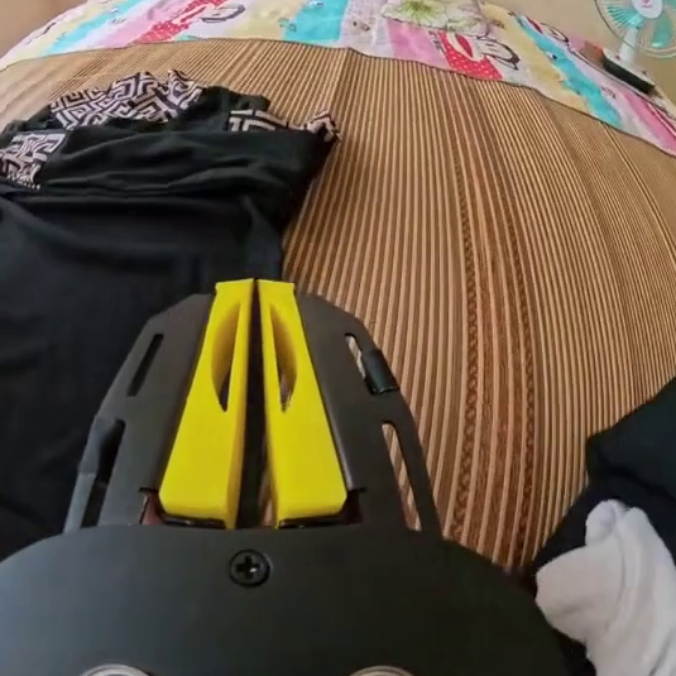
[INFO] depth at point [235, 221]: 0.294 m
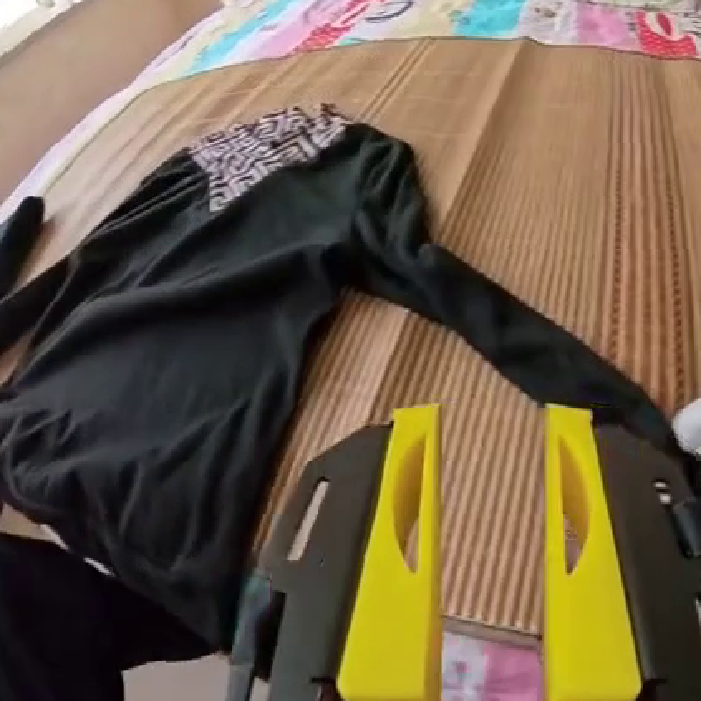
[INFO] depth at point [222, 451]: 0.360 m
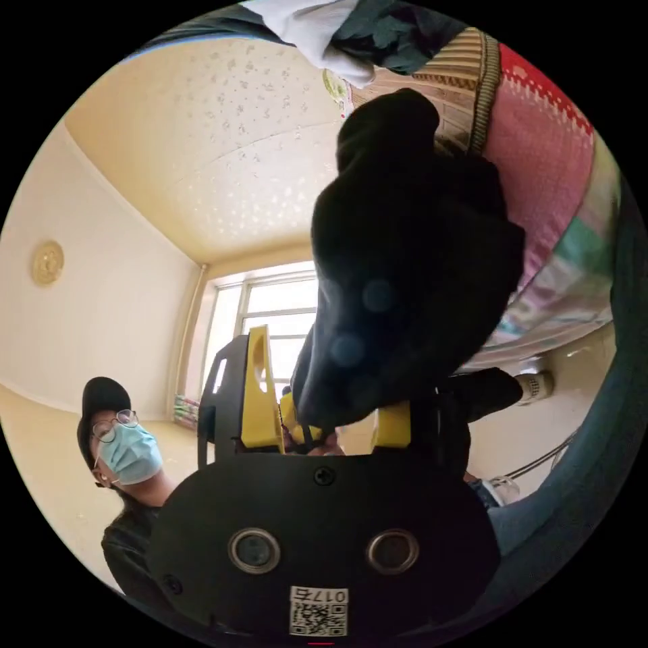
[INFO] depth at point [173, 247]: 2.189 m
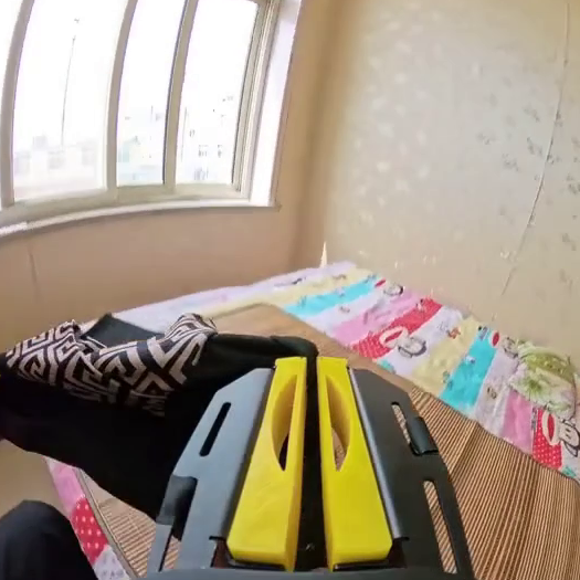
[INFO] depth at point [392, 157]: 1.726 m
